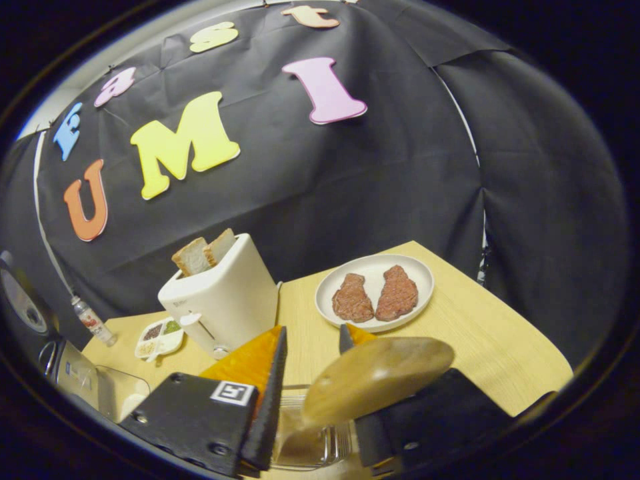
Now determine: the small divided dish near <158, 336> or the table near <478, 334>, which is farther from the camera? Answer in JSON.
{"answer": "small divided dish"}

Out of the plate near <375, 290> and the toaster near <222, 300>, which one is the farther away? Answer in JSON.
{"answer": "plate"}

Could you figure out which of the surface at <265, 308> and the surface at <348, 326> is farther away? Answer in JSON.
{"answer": "surface at <265, 308>"}

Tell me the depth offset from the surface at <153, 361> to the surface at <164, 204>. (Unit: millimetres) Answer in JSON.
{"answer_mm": 246}

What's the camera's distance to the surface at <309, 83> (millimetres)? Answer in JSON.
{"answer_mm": 457}

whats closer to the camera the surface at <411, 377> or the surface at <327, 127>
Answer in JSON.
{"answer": "surface at <411, 377>"}

